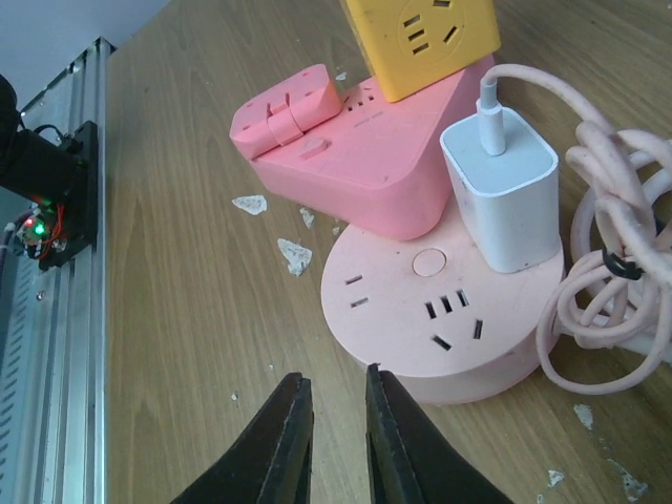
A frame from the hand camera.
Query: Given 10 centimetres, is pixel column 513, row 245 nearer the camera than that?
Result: No
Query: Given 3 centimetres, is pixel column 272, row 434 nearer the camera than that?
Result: No
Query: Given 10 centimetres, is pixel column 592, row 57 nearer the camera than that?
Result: No
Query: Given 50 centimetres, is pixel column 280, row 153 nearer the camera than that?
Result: Yes
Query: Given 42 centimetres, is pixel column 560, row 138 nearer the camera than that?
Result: Yes
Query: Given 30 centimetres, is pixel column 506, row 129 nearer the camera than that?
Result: Yes
